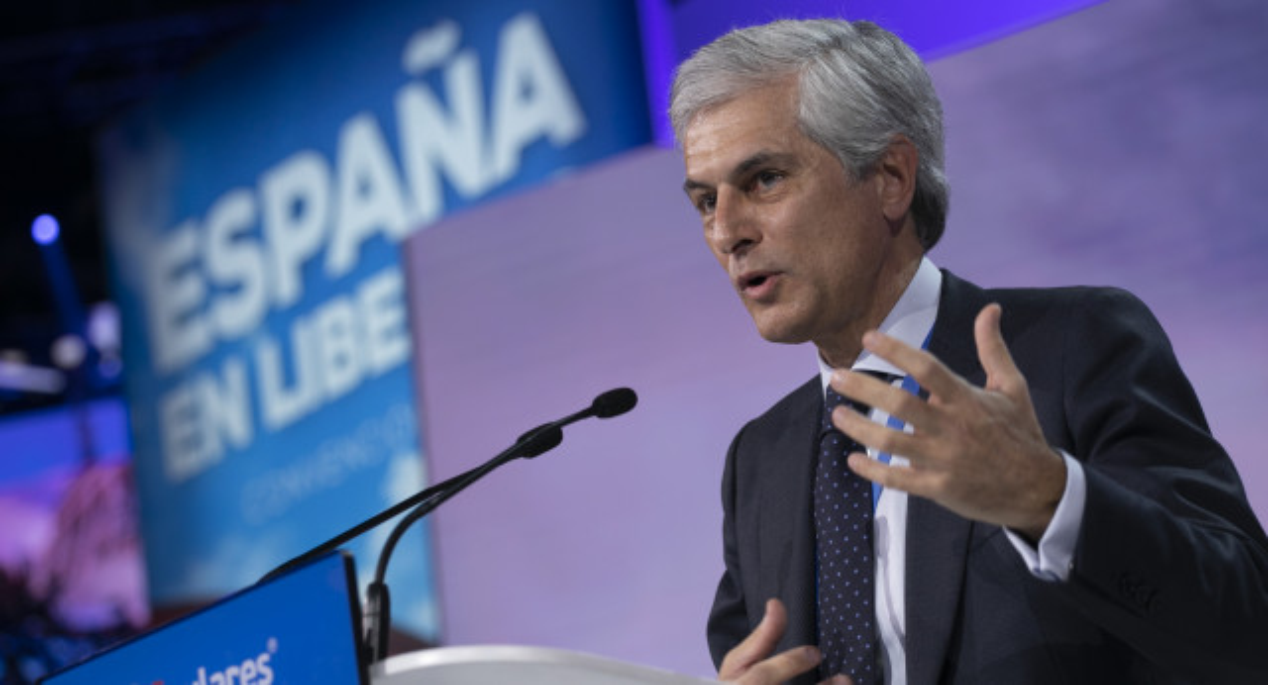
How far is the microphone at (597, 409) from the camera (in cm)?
332.0
